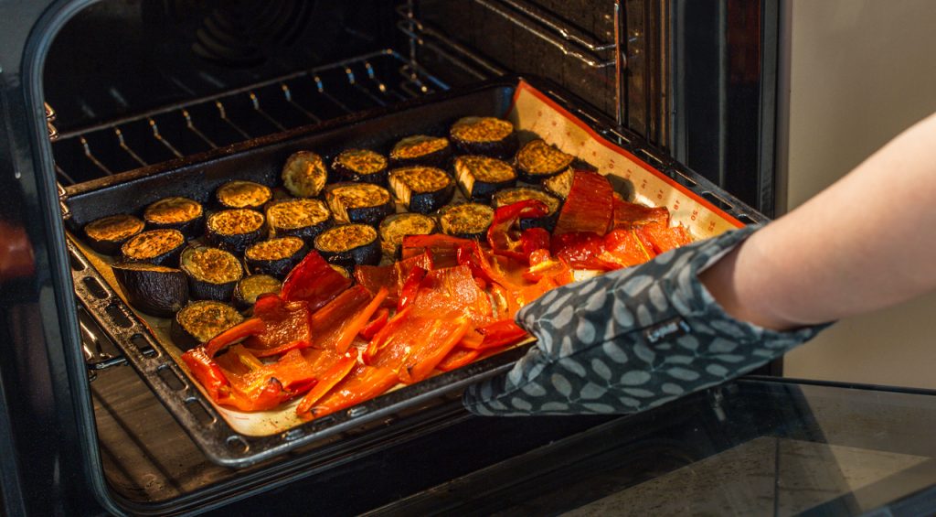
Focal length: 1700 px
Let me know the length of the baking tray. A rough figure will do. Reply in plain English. End to end, the baking tray spans about 0.5 meters.
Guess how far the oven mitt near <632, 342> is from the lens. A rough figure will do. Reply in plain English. The oven mitt near <632, 342> is at a depth of 1.1 meters.
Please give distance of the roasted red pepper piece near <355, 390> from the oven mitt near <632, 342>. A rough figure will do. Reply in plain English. The distance of the roasted red pepper piece near <355, 390> from the oven mitt near <632, 342> is about 0.2 meters.
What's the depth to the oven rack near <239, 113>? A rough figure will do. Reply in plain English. Measured from the camera, the oven rack near <239, 113> is 1.6 meters away.
